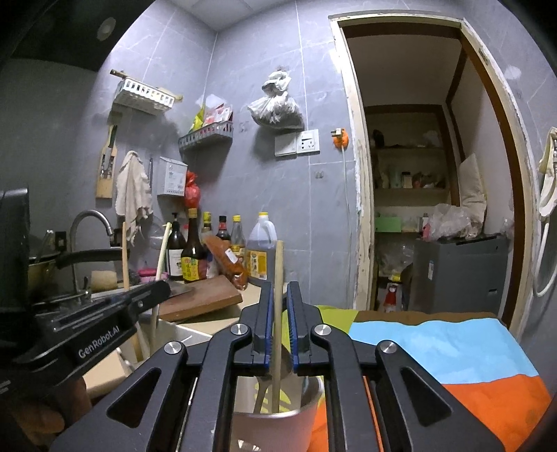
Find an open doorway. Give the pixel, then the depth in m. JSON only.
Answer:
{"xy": [418, 174], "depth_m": 1.577}

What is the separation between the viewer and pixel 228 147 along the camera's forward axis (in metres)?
0.88

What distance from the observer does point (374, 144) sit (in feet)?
5.63

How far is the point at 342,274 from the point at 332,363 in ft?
2.14

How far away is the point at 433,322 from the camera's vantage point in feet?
0.99

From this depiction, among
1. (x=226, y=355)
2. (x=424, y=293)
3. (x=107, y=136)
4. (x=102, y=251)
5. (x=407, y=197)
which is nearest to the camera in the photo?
(x=226, y=355)

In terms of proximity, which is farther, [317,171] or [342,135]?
[317,171]

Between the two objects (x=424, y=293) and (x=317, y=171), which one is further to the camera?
(x=424, y=293)

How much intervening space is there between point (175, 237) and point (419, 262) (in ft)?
4.38

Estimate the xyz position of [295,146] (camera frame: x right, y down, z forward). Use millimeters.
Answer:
(69, -309, 723)

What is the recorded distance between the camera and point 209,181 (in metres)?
0.93

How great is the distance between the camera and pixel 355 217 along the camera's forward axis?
2.143 ft

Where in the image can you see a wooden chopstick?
(277, 275)

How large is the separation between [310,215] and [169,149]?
2.251 feet

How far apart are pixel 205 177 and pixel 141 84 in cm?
53.3

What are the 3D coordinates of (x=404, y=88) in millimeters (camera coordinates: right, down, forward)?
(1195, -1342, 1392)

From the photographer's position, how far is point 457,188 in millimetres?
1305

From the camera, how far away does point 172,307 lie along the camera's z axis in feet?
1.36

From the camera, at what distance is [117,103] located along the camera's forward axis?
545mm

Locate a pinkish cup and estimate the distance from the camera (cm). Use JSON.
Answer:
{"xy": [306, 407], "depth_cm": 7.7}
